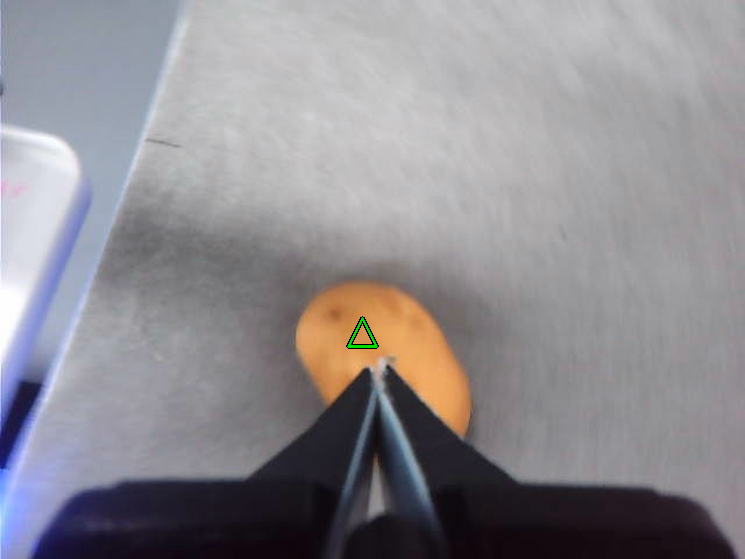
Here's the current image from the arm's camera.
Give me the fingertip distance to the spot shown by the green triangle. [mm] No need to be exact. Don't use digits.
eighty-two millimetres
